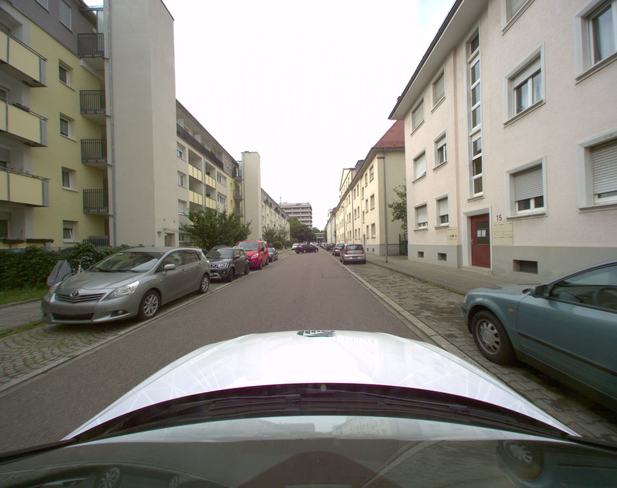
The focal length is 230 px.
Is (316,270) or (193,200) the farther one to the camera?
(193,200)

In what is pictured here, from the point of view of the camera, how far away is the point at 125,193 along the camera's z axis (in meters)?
13.0

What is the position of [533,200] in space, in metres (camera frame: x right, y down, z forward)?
(7.20, -1.38, 7.55)

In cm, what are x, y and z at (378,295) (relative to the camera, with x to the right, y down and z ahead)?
(188, 149, 658)

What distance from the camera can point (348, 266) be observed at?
15.1 meters

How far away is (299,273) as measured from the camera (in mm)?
11780

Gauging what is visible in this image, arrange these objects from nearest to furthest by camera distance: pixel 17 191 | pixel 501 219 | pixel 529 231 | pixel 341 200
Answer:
pixel 529 231 < pixel 501 219 < pixel 17 191 < pixel 341 200

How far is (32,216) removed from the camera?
420 inches

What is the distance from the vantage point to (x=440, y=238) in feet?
39.0

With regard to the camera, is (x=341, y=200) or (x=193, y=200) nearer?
(x=193, y=200)

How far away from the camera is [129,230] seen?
12952mm

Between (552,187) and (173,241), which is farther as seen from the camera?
(173,241)

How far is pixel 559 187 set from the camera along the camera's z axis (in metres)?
6.06

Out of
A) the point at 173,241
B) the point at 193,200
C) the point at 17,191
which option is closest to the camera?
the point at 17,191

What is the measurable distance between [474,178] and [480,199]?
3.78 ft

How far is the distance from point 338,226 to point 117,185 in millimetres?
51551

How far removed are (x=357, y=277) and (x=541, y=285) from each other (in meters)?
7.94

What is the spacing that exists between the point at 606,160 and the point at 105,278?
11.2m

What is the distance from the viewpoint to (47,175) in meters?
11.4

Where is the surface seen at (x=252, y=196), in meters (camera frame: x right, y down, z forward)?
(-9.72, -7.31, 37.18)

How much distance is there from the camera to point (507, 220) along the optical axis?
7722mm

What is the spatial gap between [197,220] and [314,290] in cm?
1804

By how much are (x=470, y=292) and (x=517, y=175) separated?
673cm
